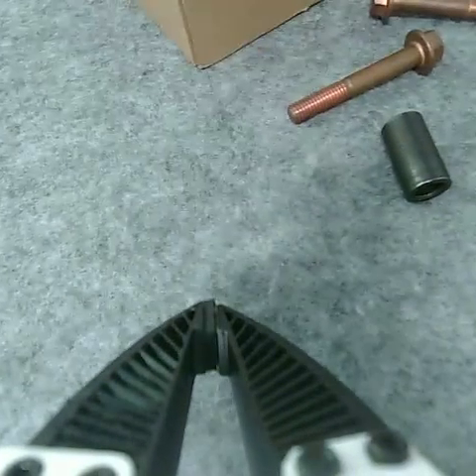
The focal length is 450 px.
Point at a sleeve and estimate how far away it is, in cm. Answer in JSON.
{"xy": [415, 156], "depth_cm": 18.0}
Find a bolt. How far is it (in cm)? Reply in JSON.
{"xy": [368, 75], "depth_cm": 20.5}
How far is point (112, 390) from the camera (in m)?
0.095
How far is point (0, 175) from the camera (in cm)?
21.5
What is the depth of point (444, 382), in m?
0.158
